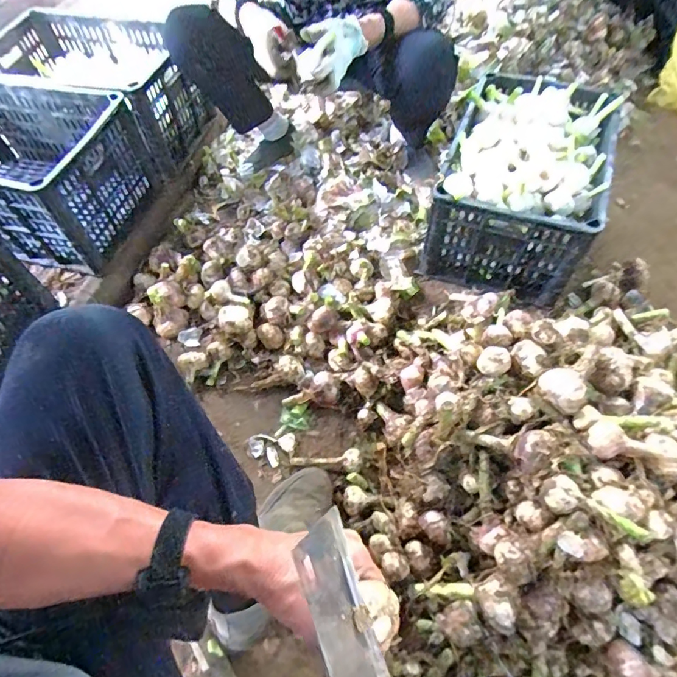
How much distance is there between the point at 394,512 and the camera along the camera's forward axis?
725 millimetres

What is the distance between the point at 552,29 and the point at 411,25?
0.705 meters

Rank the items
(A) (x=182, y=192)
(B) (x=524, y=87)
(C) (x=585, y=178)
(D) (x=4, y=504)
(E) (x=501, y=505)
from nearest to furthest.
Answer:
(D) (x=4, y=504) → (E) (x=501, y=505) → (C) (x=585, y=178) → (B) (x=524, y=87) → (A) (x=182, y=192)

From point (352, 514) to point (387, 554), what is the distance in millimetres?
89

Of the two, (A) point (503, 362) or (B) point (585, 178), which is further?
(B) point (585, 178)

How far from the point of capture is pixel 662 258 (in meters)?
1.016

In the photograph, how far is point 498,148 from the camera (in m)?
0.872

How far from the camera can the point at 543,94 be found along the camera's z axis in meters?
0.942

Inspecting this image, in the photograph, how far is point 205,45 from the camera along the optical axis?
38.77 inches

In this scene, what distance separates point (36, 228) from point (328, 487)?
761 mm

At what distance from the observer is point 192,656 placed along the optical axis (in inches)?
25.71

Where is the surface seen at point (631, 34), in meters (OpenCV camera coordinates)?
(0.950, -0.987, 1.424)

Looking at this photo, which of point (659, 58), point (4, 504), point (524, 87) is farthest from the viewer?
point (659, 58)

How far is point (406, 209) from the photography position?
1089mm

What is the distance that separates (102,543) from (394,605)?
0.714 feet

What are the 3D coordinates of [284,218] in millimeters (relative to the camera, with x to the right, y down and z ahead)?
(-136, -300, 1094)

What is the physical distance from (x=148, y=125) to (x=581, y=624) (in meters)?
1.227

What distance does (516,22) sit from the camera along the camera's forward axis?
128.2 centimetres

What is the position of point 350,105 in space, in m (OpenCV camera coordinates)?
(0.035, -0.680, 1.281)

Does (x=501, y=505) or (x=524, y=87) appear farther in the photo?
(x=524, y=87)

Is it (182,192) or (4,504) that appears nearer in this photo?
(4,504)

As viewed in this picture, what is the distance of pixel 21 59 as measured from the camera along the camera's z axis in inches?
46.19

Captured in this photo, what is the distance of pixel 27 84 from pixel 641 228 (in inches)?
56.20
